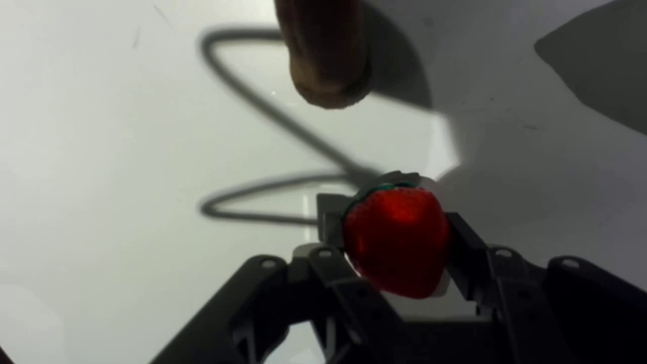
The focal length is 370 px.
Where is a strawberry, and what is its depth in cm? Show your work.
Pixel: (398, 247)
Edges: (389, 292), (401, 186)
Apparent span = sqrt((401 - 389)^2 + (292 - 186)^2) = 107 px
Real span: about 4.3 cm
Depth = focal length * real span / apparent span = 370 * 4.3 / 107 = 14.9 cm
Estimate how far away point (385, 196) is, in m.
0.150
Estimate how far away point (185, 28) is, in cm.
16.1
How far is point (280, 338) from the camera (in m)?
0.119
